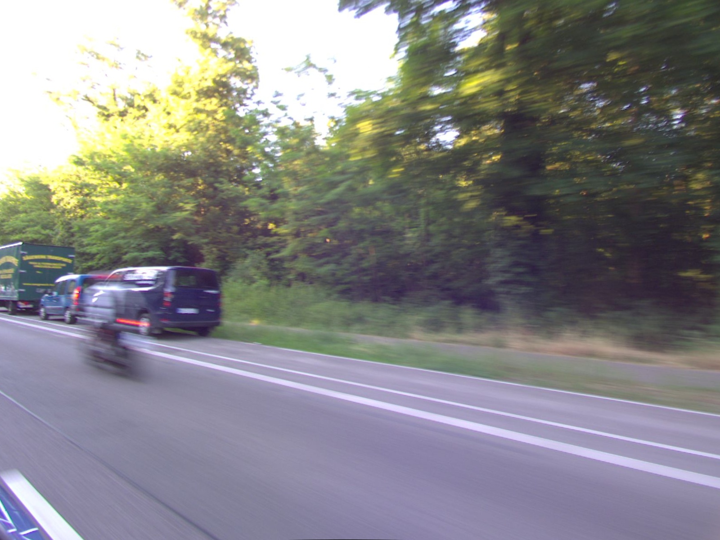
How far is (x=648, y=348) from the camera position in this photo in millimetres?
10669

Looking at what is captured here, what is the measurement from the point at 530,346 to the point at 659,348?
2.85 meters

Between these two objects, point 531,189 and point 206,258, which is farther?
point 206,258

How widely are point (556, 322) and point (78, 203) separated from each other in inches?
1459

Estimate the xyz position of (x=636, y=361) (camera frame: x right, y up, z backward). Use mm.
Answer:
(5812, -1869, -9608)

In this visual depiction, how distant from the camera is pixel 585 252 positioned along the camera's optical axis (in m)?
19.5

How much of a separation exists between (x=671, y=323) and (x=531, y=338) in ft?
10.5

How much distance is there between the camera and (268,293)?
1893cm

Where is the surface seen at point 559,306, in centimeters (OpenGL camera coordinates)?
(584, -105, -1331)

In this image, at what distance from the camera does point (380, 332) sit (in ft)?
45.4

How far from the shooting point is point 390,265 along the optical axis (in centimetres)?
2096

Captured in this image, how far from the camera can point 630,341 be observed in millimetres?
10632

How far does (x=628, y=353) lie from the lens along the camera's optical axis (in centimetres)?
975

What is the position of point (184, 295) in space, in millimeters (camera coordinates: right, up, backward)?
(-4679, -661, -11826)

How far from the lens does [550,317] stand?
13597mm

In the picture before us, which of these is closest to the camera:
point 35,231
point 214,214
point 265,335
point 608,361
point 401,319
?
point 608,361

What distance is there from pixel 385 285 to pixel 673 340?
42.6 feet

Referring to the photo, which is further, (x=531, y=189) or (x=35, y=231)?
(x=35, y=231)

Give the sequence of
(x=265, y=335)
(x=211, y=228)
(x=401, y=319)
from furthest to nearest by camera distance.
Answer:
(x=211, y=228)
(x=401, y=319)
(x=265, y=335)

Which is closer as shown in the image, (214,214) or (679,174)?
(679,174)

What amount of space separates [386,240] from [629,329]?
12272 millimetres

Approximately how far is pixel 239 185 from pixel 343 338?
69.7 feet

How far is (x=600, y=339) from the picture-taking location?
10.2 m
